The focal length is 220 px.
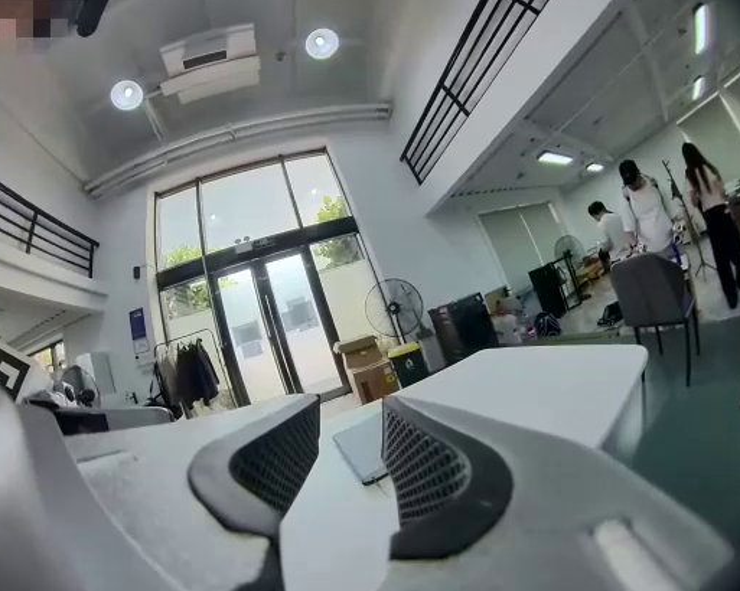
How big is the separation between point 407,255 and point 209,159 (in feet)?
12.43

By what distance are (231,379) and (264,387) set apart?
1.621 feet

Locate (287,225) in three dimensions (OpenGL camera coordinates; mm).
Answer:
(-1334, 1149, -3304)

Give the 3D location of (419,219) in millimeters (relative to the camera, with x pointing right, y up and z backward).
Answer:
(831, 1258, -3509)

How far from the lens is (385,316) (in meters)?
3.38

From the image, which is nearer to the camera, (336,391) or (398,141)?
(336,391)

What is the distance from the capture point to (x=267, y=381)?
280.8 centimetres

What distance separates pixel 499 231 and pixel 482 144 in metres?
2.37

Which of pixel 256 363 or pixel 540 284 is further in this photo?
pixel 540 284

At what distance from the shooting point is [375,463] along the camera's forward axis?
0.34 m

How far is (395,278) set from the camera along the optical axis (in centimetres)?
320.2

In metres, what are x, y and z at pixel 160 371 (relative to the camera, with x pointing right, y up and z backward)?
(-2.685, -1.023, -2.026)

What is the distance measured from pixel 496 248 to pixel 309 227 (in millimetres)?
3467

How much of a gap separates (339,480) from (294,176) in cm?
424.8

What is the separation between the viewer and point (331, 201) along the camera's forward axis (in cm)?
357.9

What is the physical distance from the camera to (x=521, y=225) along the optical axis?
4244mm

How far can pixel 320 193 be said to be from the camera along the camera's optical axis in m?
3.56

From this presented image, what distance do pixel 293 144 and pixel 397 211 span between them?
7.455 ft

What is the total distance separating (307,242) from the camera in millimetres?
3273

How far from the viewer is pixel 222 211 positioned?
3072 millimetres
